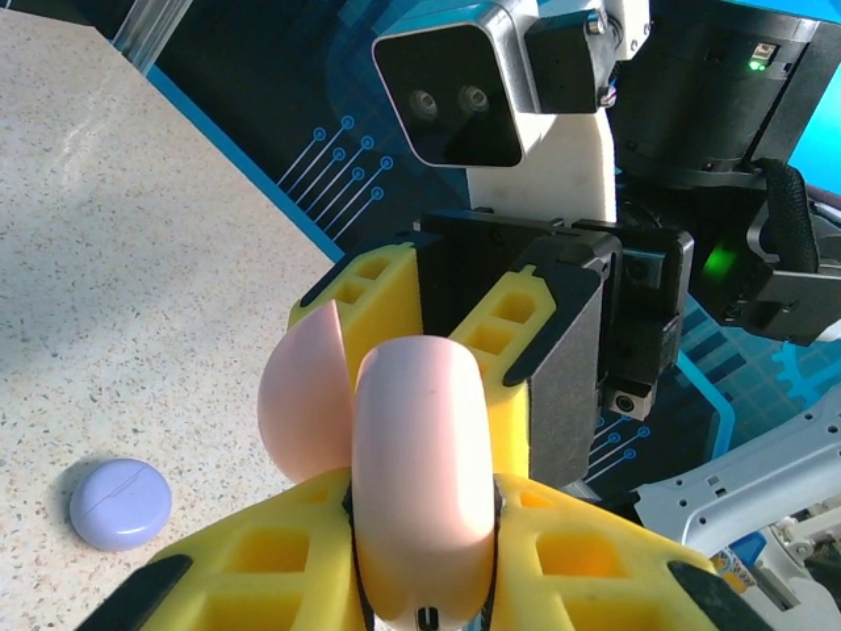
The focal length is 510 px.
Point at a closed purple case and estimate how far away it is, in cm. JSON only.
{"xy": [117, 502], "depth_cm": 26.6}
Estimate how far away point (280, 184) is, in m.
0.72
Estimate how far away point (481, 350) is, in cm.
12.2
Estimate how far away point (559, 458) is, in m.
0.13
